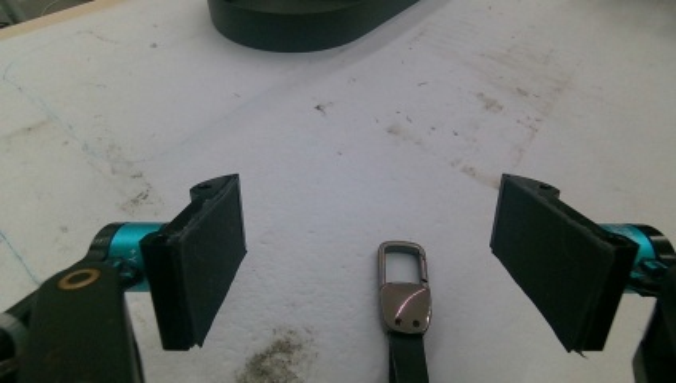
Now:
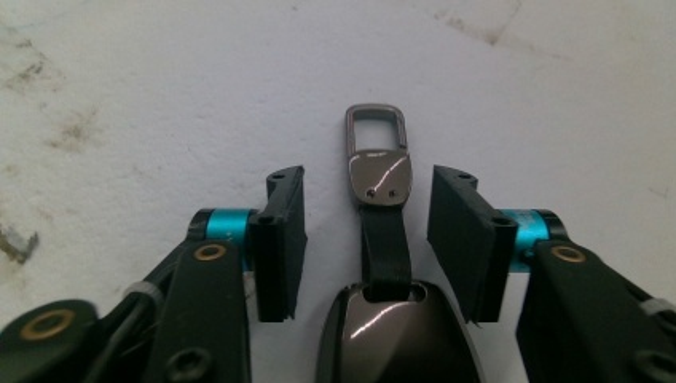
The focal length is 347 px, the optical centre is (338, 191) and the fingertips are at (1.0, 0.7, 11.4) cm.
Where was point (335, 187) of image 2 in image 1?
[368, 311]
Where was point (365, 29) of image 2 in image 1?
[395, 173]
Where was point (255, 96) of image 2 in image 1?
[307, 227]
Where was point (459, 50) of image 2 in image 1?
[472, 194]
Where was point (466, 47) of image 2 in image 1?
[477, 191]
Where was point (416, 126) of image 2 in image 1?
[436, 260]
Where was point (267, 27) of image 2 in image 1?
[317, 168]
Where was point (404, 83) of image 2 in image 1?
[426, 222]
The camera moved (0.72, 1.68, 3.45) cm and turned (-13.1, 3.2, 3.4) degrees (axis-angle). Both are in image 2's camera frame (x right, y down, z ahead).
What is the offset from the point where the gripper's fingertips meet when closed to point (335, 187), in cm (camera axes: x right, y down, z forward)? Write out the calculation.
Same point in image 1: (368, 311)
Lens distortion: small
Corrected for the turn = (368, 311) rotated by (13.1, -3.2, -3.4) degrees = (352, 226)
Parallax in y = 226 - 187 = 39 px
Pixels from centre = 226 - 191 = 35 px
Depth = (focal length · move down - pixels from centre · move ahead) / parallax = (347 · 1.68 - 35 · 3.45) / 39 = (582.96 - 120.75) / 39 = 462.21 / 39 = 11.9 cm
Right of the camera = (x - centre x) · depth / focal length = (335 - 338) · 11.9 / 347 = -0.1 cm
Down from the camera = (y - centre y) · depth / focal length = (187 - 191) · 11.9 / 347 = -0.1 cm
Offset = (right, down, depth) - fingertips = (-0.1, -0.1, 11.9) - (1.0, 0.7, 11.4) = (-1.1, -0.8, 0.5) cm
Between the fingers? maybe
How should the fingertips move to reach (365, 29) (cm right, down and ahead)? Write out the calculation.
Same point in image 1: (395, 173)
Lens distortion: small
Corrected for the turn = (395, 173) rotated by (13.1, -3.2, -3.4) degrees = (373, 89)
Parallax in y = 89 - 29 = 60 px
Pixels from centre = 89 - 191 = -102 px
Depth = (focal length · move down - pixels from centre · move ahead) / parallax = (347 · 1.68 - (-102) · 3.45) / 60 = (582.96 - (-351.9)) / 60 = 934.86 / 60 = 15.6 cm
Right of the camera = (x - centre x) · depth / focal length = (365 - 338) · 15.6 / 347 = 1.2 cm
Down from the camera = (y - centre y) · depth / focal length = (29 - 191) · 15.6 / 347 = -7.3 cm
Offset = (right, down, depth) - fingertips = (1.2, -7.3, 15.6) - (1.0, 0.7, 11.4) = (0.2, -8.0, 4.2) cm
Between the fingers? no
